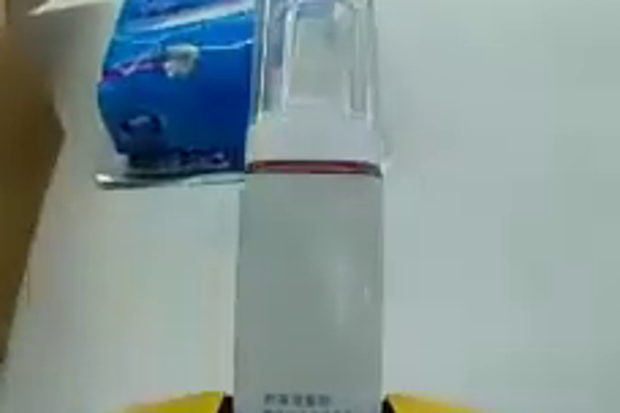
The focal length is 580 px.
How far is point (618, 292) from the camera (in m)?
0.226
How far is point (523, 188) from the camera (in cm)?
27.1
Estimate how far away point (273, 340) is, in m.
0.095
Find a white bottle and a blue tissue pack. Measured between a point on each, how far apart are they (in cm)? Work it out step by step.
White bottle: at (308, 321), depth ≈ 9.5 cm
Blue tissue pack: at (180, 55), depth ≈ 27.2 cm
Offset across the image ≈ 9.2 cm
Depth offset = 27.2 − 9.5 = 17.7 cm
Total distance = √(offset across the image² + depth offset²) = √(9.2² + 17.7²) = 19.9 cm
